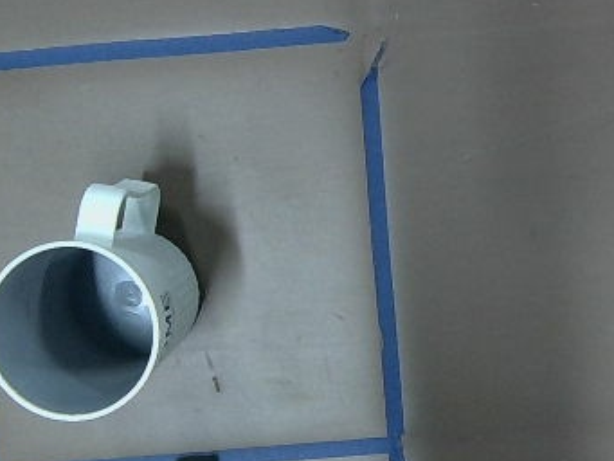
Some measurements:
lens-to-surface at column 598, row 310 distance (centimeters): 46.8
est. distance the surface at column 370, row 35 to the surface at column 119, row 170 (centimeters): 16.1
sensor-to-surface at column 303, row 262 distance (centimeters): 48.2
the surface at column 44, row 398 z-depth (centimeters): 42.3
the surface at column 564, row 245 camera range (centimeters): 46.5
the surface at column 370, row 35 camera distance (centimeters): 46.1
